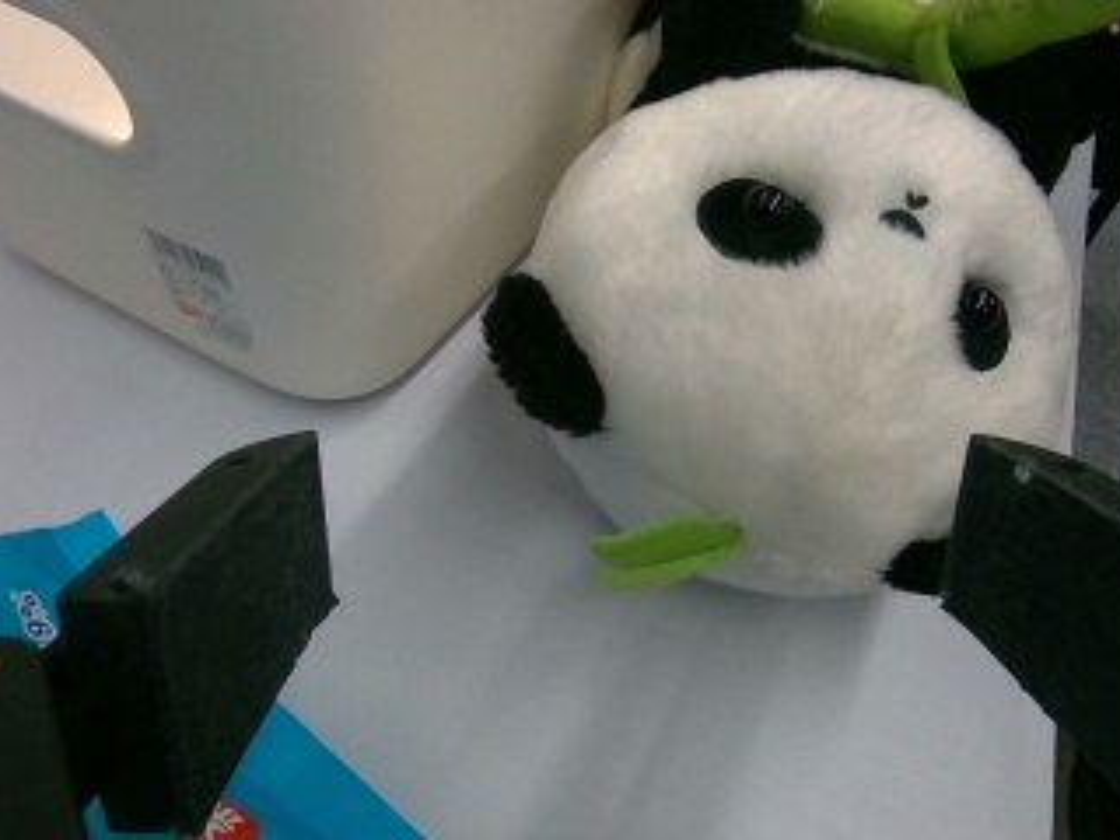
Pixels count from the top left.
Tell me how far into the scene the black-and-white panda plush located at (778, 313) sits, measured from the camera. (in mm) About 146 millimetres from the camera.
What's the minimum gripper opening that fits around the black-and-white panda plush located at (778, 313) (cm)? Looks like 13.2 centimetres.
